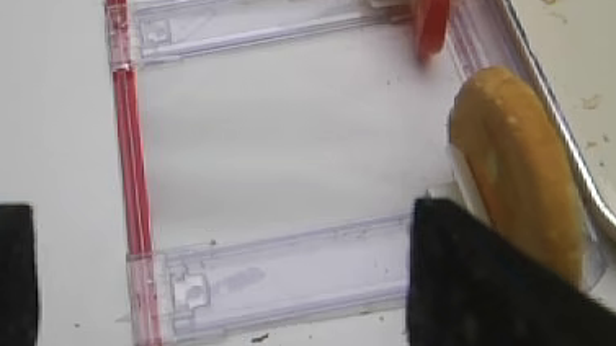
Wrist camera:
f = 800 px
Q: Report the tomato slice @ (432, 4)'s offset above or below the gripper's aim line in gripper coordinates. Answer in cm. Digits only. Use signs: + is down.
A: 2.7
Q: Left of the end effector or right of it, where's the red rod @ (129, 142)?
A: left
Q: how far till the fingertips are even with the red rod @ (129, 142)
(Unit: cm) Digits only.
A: 22.4
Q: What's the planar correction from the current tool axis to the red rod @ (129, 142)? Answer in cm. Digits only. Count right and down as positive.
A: -3.8, 9.1
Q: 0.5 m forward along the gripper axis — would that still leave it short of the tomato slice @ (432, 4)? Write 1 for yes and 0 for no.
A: 0
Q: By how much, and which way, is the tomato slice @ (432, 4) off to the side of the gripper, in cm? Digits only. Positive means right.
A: 9.3
